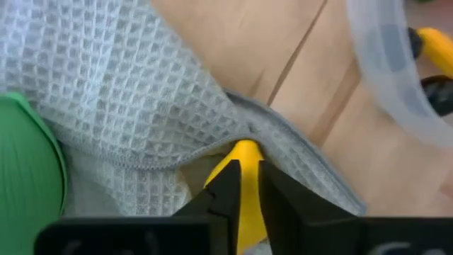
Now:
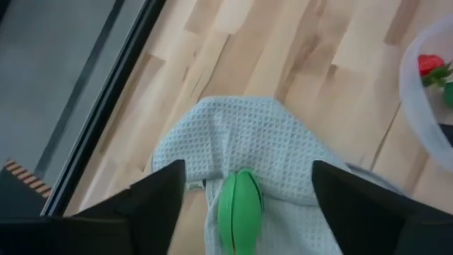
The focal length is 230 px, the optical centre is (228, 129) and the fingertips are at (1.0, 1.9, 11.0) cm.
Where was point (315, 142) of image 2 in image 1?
[168, 41]
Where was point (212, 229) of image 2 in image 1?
out of view
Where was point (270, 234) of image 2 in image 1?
[87, 212]
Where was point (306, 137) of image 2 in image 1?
[150, 29]
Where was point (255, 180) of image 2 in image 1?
[32, 114]
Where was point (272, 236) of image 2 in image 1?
[87, 213]
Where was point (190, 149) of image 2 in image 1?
out of view
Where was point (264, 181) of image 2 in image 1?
[65, 121]
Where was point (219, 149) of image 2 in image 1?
out of view
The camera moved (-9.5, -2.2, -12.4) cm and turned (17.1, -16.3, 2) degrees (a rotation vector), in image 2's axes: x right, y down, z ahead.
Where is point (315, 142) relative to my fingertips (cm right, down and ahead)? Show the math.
Same point in image 1: (168, 41)
Lens distortion: small
Without the rotation = (168, 41) rotated by (-17.1, 16.3, -2) degrees = (235, 116)
Shift in x = 235 − 315 = -80 px
Pixels from centre = 235 − 228 = 7 px
Depth = (focal length × move right − pixels from centre × move ahead) / shift = (230 × (-9.5) − 7 × (-12.4)) / (-80) = (-2185 − (-86.8)) / (-80) = -2098.2 / (-80) = 26.2 cm
Right of the camera = (x − centre x) × depth / focal length = (315 − 228) × 26.2 / 230 = 9.9 cm
Down from the camera = (y − centre y) × depth / focal length = (142 − 129) × 26.2 / 230 = 1.5 cm
From the fingertips = (right, down, depth) − fingertips = (9.9, 1.5, 26.2) − (1.0, 1.9, 11.0) = (8.9, -0.4, 15.2) cm
Between the fingers? no
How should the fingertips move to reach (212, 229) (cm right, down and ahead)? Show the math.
Same point in image 1: out of view, so can't triangulate
Depth by eye ≈ 28.7 cm
Right of the camera = (x − centre x) × depth / focal length = (212 − 228) × 28.7 / 230 = -2.0 cm
Down from the camera = (y − centre y) × depth / focal length = (229 − 129) × 28.7 / 230 = 12.5 cm
From the fingertips = (right, down, depth) − fingertips = (-2.0, 12.5, 28.7) − (1.0, 1.9, 11.0) = (-3.0, 10.6, 17.7) cm
Between the fingers? no
